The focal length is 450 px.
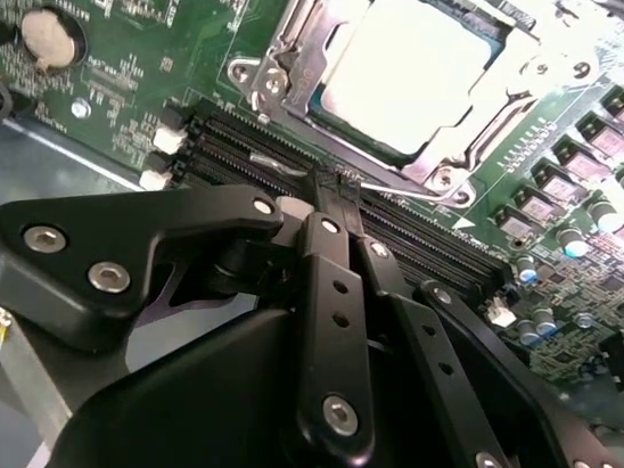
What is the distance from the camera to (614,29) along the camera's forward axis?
0.132 metres

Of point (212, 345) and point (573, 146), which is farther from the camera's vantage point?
point (573, 146)

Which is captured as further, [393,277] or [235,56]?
[235,56]

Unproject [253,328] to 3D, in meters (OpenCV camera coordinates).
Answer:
(-0.011, 0.017, 0.081)

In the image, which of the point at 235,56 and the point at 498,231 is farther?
the point at 498,231

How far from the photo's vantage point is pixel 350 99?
14.9cm

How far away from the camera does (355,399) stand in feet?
0.220

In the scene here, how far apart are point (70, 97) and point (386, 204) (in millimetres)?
132

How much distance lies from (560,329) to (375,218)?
10.2cm

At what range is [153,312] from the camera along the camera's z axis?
91mm

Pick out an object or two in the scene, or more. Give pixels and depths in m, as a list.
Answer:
- thin bright rod (419, 194): 0.174 m
- cpu cover (300, 46): 0.143 m

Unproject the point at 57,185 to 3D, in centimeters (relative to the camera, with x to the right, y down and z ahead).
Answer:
(-9.8, -1.9, 16.8)

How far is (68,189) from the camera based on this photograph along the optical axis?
0.555ft

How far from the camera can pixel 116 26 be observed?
15.3cm

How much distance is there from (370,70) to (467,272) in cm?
9.6

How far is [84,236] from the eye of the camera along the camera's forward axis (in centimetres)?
7.4

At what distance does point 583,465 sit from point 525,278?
4.34 inches

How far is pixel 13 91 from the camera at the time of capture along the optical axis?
0.564ft
